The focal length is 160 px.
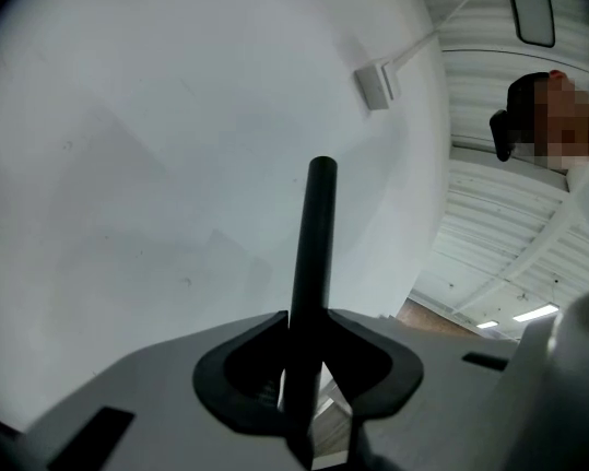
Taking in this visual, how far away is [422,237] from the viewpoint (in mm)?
986

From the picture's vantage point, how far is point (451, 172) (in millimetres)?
1285

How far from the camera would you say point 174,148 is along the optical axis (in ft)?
0.420

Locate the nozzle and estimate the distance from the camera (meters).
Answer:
[316,242], 0.102 meters

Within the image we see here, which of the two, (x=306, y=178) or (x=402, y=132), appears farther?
(x=402, y=132)

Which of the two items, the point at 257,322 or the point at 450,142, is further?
the point at 450,142

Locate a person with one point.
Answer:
[536,121]

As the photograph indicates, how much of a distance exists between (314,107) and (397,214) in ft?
1.525

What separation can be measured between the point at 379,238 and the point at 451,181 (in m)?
1.895

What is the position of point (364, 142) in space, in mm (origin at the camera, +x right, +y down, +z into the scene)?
(136, -186, 284)

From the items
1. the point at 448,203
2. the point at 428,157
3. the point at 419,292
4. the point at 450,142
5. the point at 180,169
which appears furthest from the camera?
the point at 419,292

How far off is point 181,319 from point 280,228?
0.180 m

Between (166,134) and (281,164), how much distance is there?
0.432 ft

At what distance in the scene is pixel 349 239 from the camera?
35.5 centimetres

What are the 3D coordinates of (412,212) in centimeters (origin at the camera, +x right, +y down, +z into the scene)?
(52.6, -10.3, 62.9)

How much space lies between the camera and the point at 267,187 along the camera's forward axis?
0.658 feet

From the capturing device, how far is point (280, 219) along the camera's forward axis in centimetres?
22.8

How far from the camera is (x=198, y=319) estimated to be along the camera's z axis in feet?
0.634

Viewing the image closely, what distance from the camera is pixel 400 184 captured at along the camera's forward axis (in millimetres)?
452
